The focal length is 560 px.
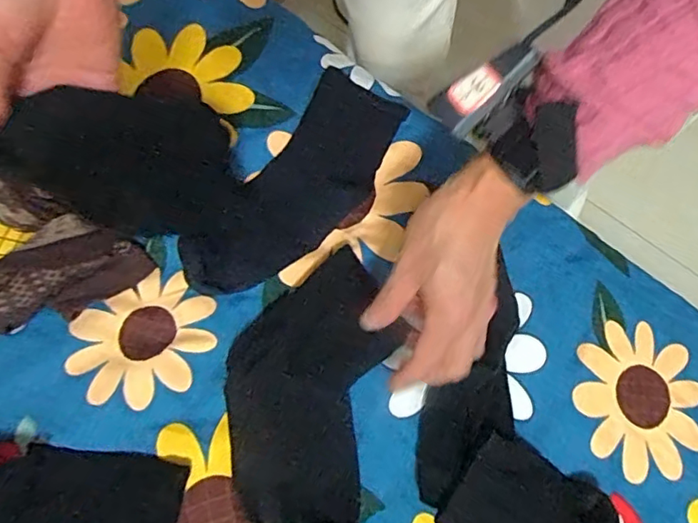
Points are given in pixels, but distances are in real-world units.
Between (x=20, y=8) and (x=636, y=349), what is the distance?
46.7cm

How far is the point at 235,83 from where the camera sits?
50.9 cm

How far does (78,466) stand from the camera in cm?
44.0

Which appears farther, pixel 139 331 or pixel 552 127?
pixel 139 331

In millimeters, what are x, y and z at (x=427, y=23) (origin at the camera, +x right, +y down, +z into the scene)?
(82, -251, 548)

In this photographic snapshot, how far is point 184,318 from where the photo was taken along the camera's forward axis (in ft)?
1.518

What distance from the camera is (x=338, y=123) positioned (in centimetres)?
49.2

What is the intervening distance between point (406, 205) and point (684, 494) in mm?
295

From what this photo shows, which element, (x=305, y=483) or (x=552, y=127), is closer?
(x=552, y=127)

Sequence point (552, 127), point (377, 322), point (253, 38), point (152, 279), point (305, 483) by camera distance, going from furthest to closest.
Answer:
point (253, 38), point (152, 279), point (305, 483), point (377, 322), point (552, 127)

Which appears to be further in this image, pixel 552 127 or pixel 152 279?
pixel 152 279

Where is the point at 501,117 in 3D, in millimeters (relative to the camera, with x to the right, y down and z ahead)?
(90, -86, 313)

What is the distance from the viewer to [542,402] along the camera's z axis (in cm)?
42.6

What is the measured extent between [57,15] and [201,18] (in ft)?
0.816

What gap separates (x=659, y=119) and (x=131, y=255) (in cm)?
38.8

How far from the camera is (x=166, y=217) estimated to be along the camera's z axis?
46.6cm

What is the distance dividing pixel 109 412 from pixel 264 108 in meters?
0.271

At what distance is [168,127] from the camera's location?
485 mm

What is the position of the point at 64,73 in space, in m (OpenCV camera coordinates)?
(-0.161, -0.110, 0.324)

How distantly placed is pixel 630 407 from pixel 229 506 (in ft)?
0.987

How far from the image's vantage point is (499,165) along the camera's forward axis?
0.307m

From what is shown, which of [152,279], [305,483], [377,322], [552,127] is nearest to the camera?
[552,127]

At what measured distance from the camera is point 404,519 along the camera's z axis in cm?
41.8
